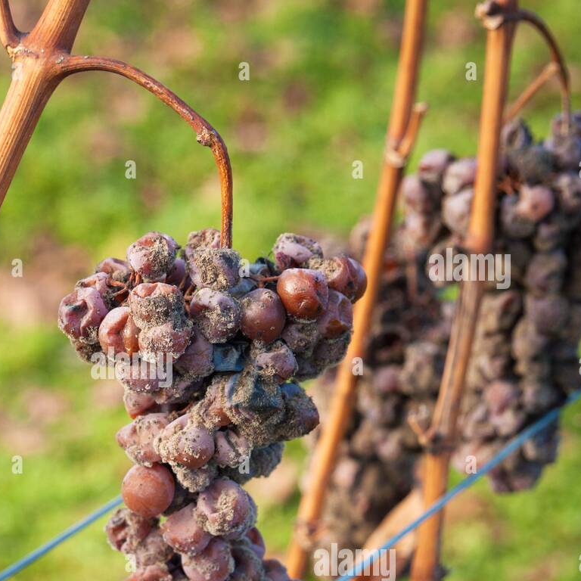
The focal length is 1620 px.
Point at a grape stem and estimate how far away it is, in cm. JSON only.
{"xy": [183, 111], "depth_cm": 44.8}
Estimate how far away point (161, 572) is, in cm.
49.3
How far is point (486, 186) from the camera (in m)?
0.624
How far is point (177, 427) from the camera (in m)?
0.463
